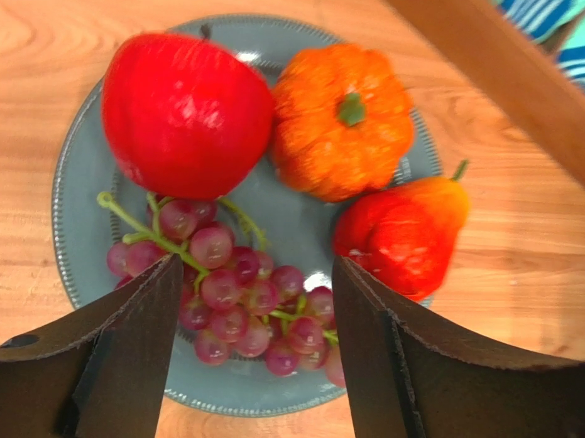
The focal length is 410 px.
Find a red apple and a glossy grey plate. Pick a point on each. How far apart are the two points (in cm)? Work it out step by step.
Red apple: pixel (187, 98), depth ≈ 15.7 cm
Glossy grey plate: pixel (235, 388), depth ≈ 21.3 cm
Difference in the image plane ≈ 13.7 cm
Depth difference = 21.3 − 15.7 = 5.6 cm
Straight-line distance = √(difference in the image plane² + depth difference²) = √(13.7² + 5.6²) = 14.8 cm
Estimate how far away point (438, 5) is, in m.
0.25
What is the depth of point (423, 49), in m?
0.28
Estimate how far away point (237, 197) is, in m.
0.23
